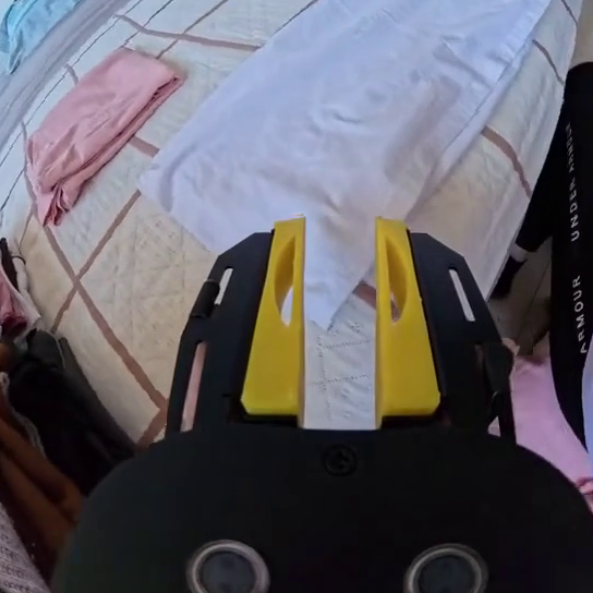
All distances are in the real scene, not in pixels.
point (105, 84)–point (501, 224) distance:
550 mm
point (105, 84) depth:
337 mm
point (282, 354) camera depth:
78 mm
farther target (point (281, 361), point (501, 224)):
Point (501, 224)
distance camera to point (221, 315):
86 mm
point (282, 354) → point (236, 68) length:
346 mm
